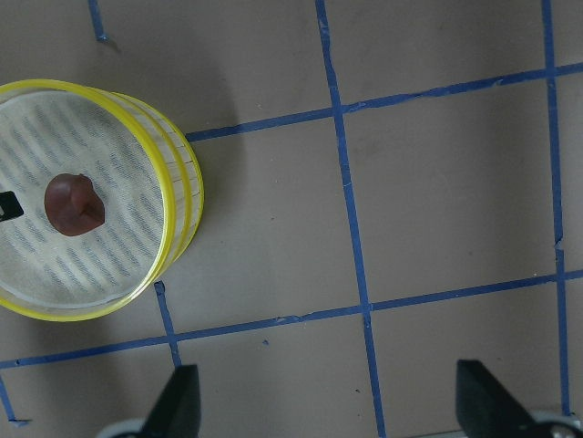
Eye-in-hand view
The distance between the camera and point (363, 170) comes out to 488 millimetres.
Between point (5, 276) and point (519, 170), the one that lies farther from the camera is point (519, 170).
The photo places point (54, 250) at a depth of 425 millimetres.
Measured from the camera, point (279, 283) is 518 millimetres away.
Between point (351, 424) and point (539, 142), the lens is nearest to point (539, 142).
